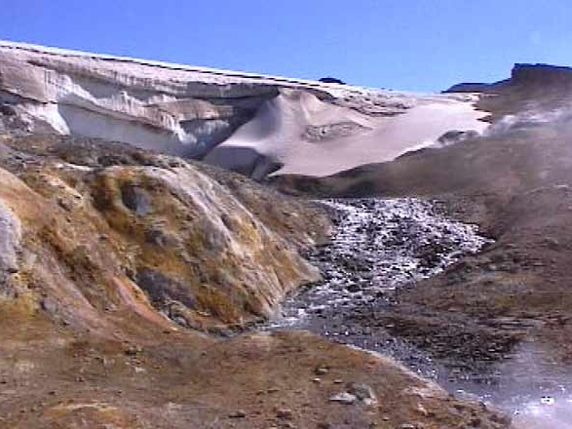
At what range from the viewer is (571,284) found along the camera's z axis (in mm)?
28591

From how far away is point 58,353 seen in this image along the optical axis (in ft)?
57.7

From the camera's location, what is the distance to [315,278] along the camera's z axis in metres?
31.1

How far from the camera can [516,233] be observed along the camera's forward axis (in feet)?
116

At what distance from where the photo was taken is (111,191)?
88.2 ft

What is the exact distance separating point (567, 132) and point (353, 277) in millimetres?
24589

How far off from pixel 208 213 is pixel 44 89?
22.6 m

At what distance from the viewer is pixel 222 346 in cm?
1946

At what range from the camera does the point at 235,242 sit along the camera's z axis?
28212 mm

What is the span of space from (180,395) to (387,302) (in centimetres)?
1335

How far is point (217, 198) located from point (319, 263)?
14.2ft

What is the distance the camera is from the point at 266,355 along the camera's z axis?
1891cm

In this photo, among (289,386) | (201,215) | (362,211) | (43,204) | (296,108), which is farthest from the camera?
(296,108)

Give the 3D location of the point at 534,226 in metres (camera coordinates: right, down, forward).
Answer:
(8.74, 0.43, 35.63)

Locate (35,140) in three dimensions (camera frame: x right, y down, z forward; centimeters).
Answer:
(-811, -238, 3290)

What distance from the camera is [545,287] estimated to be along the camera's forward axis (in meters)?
28.5

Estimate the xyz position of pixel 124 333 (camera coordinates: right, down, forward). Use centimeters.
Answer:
(-318, 235, 1999)

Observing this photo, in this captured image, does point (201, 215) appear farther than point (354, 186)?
No

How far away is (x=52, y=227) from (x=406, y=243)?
1653 centimetres

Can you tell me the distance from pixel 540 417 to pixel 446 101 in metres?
53.5

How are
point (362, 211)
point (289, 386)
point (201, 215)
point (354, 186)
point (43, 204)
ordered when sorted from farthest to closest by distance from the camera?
point (354, 186) → point (362, 211) → point (201, 215) → point (43, 204) → point (289, 386)

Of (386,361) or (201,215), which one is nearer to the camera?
(386,361)

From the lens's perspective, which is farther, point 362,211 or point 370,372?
point 362,211
